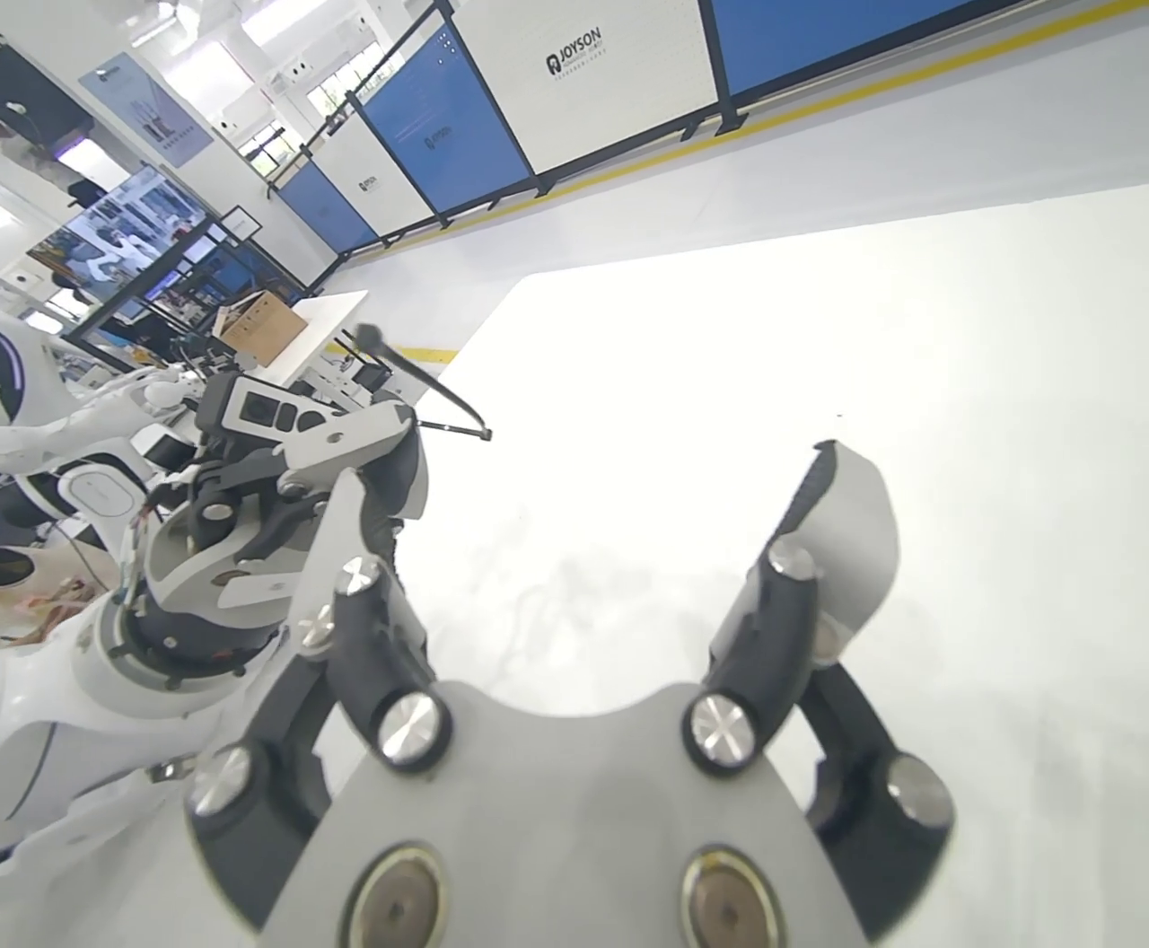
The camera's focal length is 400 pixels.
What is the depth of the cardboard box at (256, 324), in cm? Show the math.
Real size ≈ 22.4 cm
Edges: (235, 349), (279, 298)
Size in pixels = √((279 - 235)² + (349 - 298)²) = 67 px
Distance from the camera = focal length × real size / size in pixels = 400 × 22.4 / 67 = 133.7 cm
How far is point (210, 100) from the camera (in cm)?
353.1
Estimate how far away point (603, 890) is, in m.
0.05
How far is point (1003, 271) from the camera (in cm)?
28.9
